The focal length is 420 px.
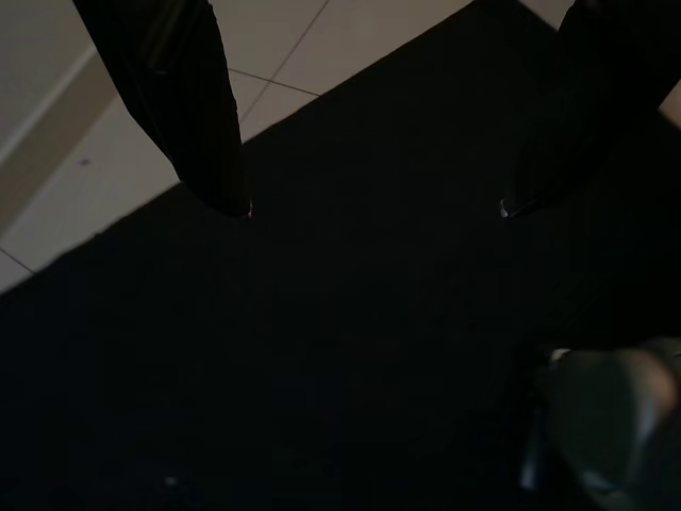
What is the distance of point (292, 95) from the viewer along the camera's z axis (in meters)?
0.81

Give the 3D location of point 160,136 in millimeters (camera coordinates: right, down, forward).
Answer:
(-34, -23, 78)

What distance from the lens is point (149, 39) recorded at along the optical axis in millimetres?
64

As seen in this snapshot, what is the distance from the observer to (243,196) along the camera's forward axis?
10.8cm

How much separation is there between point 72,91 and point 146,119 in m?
1.00

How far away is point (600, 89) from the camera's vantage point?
0.238 feet

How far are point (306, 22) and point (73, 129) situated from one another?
547 millimetres

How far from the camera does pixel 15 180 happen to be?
0.84 metres

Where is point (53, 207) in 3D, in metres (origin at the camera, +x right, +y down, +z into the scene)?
(-0.603, -0.116, 0.869)

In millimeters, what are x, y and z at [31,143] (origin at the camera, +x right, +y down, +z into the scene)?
(-627, -240, 837)

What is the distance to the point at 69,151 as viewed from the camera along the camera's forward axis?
0.90m

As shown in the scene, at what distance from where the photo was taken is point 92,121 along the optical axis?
0.91m

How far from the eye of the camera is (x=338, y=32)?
0.87 meters

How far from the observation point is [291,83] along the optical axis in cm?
83.0
